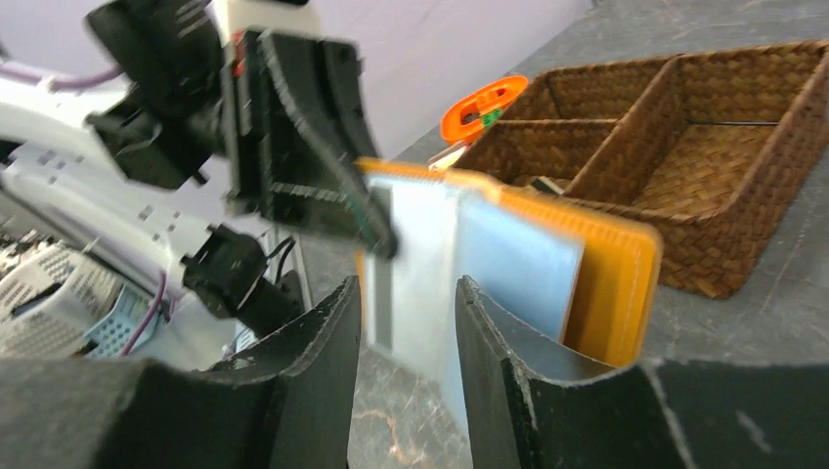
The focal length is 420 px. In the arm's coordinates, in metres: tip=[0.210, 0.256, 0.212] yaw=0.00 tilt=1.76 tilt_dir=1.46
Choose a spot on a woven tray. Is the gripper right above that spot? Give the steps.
Woven tray: pixel (743, 254)
Spot straight below the gripper: below the image
Offset right in the image ≈ 0.154 m
Offset up in the image ≈ 0.102 m
Image right, in the arm's axes = (cos(yaw), sin(yaw)) = (cos(0.00), sin(0.00)) = (1.000, 0.000)
Image up, in the arm's axes = (-sin(yaw), cos(yaw)) = (0.000, 1.000)
Move = offset right × image right + offset up × image up = 0.154 × (1.000, 0.000) + 0.102 × (0.000, 1.000) = (0.154, 0.102) m
New position = tip + move = (0.210, 0.256) + (0.154, 0.102) = (0.364, 0.358) m
Distance to move = √(0.154² + 0.102²) = 0.185 m
Lined up (within 0.02 m)? 0.185 ≥ 0.02, so no
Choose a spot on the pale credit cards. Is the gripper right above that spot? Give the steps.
Pale credit cards: pixel (411, 244)
Spot straight below the gripper: below the image
Offset right in the image ≈ -0.006 m
Offset up in the image ≈ 0.039 m
Image right, in the arm's axes = (cos(yaw), sin(yaw)) = (cos(0.00), sin(0.00)) = (1.000, 0.000)
Image up, in the arm's axes = (-sin(yaw), cos(yaw)) = (0.000, 1.000)
Move = offset right × image right + offset up × image up = -0.006 × (1.000, 0.000) + 0.039 × (0.000, 1.000) = (-0.006, 0.039) m
New position = tip + move = (0.210, 0.256) + (-0.006, 0.039) = (0.204, 0.295) m
Distance to move = √((-0.006)² + 0.039²) = 0.039 m
Lined up (within 0.02 m)? 0.039 ≥ 0.02, so no
